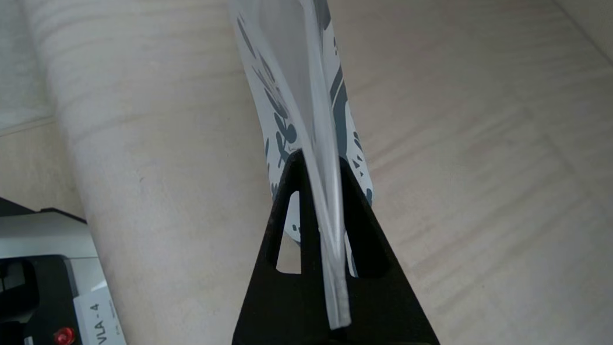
1. Work out how far the point at <608, 180> is from the camera's viewpoint. Reply in plain English.
Roughly 23.2 cm.
2. The point at <134, 35> closer than the point at <355, 0>? (Y/N)
Y
3. Find the distance between the point at <427, 199> and the camera. Reply in plain English.
I'd estimate 19.7 cm.
4. Which is at less depth: the point at <42, 183> or the point at <43, 316>? Reply in plain English.
The point at <43, 316>, I think.
5. The point at <522, 134> is how far from the camera? Reply in plain English.
23.3 cm or so.
6. The point at <522, 134> and the point at <134, 35>: distance? Reply in plain English.
Close to 23.5 cm.
